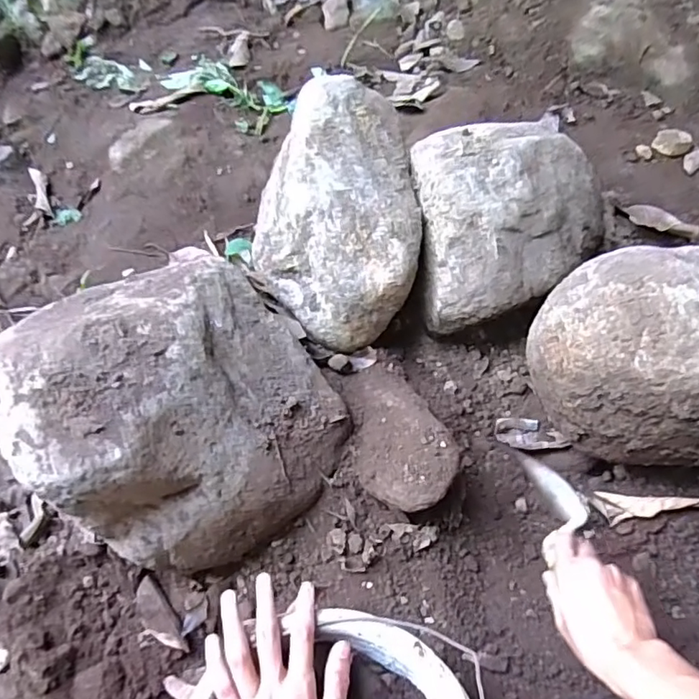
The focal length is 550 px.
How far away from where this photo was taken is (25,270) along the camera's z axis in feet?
2.80

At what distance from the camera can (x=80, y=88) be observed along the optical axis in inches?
36.77

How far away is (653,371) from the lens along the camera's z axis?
0.46 metres

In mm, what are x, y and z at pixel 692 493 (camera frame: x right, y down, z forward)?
(388, 163, 594)

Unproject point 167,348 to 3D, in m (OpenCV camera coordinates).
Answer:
(-0.162, -0.001, 0.511)

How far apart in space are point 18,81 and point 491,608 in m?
1.10

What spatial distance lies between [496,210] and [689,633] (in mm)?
503

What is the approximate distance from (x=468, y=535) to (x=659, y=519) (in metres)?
0.21

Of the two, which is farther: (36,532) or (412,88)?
(412,88)

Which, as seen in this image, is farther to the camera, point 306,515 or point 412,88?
point 412,88

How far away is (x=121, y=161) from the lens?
872 millimetres

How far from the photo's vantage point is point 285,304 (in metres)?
0.67

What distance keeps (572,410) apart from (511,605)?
0.24 m

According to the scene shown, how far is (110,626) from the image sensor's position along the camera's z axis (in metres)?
0.64

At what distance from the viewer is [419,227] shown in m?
0.62

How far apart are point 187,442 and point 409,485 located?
0.22m

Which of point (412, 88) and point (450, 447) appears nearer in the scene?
point (450, 447)

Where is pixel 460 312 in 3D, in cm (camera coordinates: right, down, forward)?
(12.6, -4.1, 61.6)

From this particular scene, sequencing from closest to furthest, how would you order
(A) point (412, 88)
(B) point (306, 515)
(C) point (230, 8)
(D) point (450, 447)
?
(D) point (450, 447)
(B) point (306, 515)
(A) point (412, 88)
(C) point (230, 8)

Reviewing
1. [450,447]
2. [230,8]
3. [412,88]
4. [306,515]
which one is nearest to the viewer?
[450,447]

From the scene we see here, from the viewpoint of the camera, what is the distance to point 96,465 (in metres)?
0.48

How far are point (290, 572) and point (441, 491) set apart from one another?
0.22 meters

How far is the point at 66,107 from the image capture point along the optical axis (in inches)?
36.57
